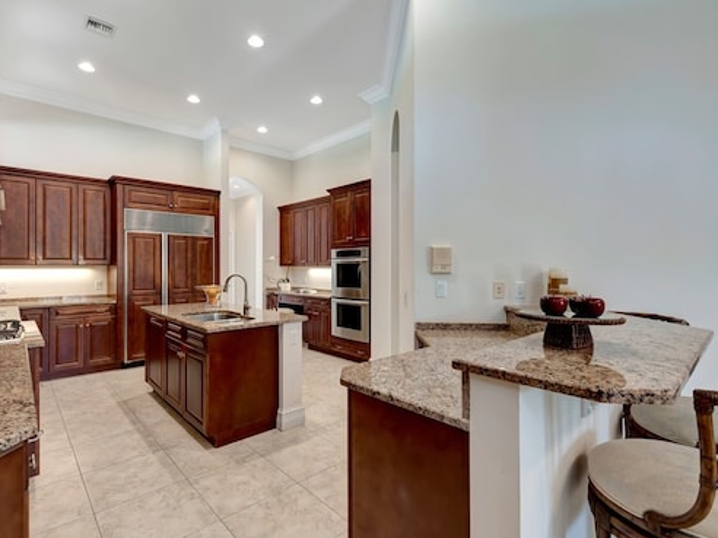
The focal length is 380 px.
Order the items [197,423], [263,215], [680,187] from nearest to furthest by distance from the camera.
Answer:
[680,187]
[197,423]
[263,215]

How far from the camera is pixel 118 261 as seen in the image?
453 cm

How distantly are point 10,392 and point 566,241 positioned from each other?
2806mm

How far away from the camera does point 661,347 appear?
131 centimetres

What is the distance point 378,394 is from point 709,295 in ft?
7.52

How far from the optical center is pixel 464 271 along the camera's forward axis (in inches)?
99.3

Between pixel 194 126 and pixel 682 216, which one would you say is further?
pixel 194 126

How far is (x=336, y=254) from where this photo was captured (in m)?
5.52

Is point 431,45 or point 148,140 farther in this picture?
point 148,140

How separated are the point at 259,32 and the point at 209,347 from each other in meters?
2.89

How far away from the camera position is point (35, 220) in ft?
13.6

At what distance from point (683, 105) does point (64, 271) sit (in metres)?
6.26

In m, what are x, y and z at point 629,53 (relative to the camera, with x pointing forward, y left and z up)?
(2.42, -1.62, 1.31)

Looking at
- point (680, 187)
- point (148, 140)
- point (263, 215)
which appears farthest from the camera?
point (263, 215)

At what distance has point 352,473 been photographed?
1495 millimetres

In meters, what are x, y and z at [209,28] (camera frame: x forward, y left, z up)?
(3.36, 1.39, 2.21)

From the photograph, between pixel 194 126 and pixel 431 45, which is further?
pixel 194 126

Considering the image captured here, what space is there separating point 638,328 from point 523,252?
3.05 ft

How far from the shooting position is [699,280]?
243 centimetres

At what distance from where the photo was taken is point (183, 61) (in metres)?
3.87

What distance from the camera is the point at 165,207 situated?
491 centimetres

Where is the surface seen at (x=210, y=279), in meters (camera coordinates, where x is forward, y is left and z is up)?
(5.34, 2.16, -0.15)

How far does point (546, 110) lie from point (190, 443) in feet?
11.0
